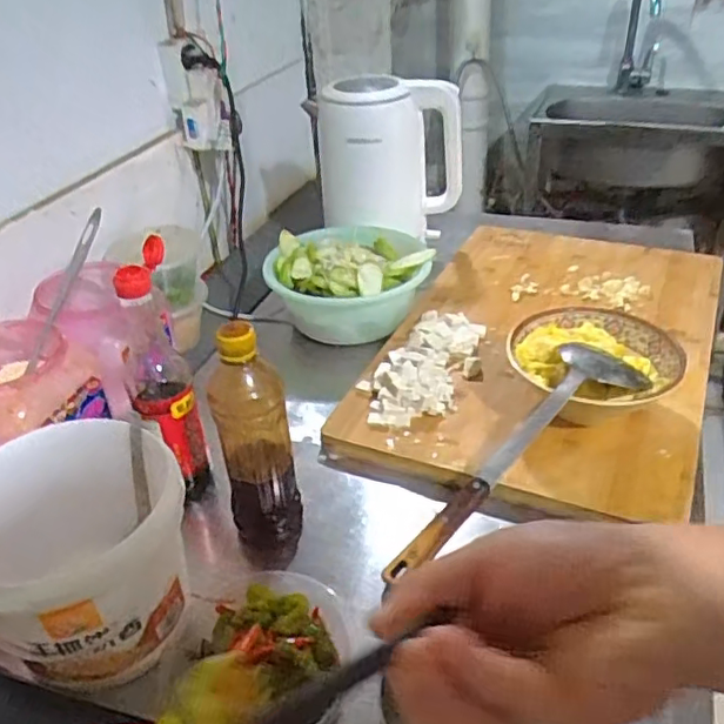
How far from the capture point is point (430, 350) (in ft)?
2.641

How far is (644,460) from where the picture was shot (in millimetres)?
671

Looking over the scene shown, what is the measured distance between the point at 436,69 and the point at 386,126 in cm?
121.6

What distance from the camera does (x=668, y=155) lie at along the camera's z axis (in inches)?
64.15

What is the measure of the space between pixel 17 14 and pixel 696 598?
1044 mm

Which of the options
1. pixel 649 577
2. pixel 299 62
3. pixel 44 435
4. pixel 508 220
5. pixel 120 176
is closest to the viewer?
pixel 649 577

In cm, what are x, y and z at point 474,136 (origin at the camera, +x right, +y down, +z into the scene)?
(30.2, -60.7, 187.6)

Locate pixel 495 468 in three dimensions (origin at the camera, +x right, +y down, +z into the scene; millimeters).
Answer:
(122, 97, 632)

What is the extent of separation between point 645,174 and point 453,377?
115.9 centimetres

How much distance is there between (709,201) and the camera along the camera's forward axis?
1.814m

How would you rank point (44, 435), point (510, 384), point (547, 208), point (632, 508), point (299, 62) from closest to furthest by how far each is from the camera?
point (44, 435), point (632, 508), point (510, 384), point (299, 62), point (547, 208)

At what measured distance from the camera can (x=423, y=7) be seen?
1.773 meters

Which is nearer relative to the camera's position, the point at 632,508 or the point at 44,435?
the point at 44,435

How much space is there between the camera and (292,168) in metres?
1.289

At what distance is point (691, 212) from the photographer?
1836 millimetres

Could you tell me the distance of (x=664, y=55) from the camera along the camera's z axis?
1.799 metres

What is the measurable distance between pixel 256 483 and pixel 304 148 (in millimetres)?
1091

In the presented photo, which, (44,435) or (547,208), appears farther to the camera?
(547,208)

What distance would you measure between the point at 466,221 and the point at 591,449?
57.6 cm

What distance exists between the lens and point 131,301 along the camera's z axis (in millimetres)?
596

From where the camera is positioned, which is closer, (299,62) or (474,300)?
(474,300)

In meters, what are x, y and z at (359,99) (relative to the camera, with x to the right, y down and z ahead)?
(-0.004, -0.360, 0.951)

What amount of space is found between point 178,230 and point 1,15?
1.256ft
